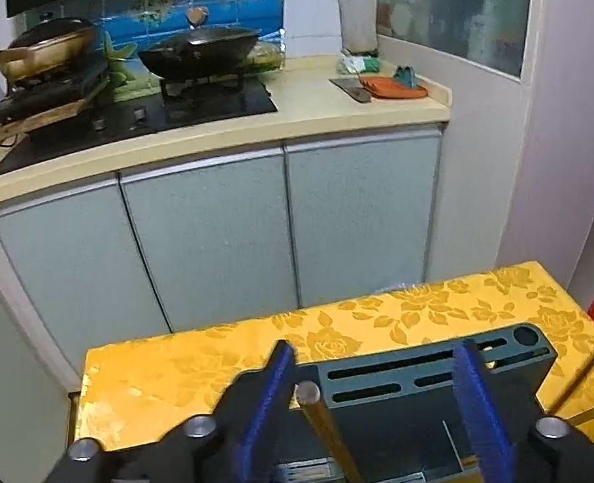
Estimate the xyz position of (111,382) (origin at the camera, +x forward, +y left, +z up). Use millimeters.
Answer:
(429, 230, -163)

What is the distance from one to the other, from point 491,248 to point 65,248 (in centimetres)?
97.5

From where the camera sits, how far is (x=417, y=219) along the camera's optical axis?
40.59 inches

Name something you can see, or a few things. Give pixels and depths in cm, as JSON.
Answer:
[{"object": "yellow table", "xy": [190, 374], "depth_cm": 43.5}, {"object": "utensil holder", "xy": [406, 427], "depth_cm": 23.7}]

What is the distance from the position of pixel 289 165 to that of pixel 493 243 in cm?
47.6

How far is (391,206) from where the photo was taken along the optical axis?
99.1 centimetres

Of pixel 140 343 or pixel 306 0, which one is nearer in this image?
pixel 140 343

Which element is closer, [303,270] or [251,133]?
[251,133]

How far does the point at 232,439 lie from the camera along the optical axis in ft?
0.261

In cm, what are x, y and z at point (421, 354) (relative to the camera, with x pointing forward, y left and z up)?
(23.5, -7.6, -7.1)

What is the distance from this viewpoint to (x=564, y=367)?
378 mm

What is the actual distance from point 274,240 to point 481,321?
1.943ft

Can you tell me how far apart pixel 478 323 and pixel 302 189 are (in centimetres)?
54.5

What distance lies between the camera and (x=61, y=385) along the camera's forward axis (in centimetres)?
108.3

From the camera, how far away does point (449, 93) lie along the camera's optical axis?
845 mm

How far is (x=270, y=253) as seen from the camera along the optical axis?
0.987m

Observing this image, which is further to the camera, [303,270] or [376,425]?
[303,270]

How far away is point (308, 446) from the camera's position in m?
0.294
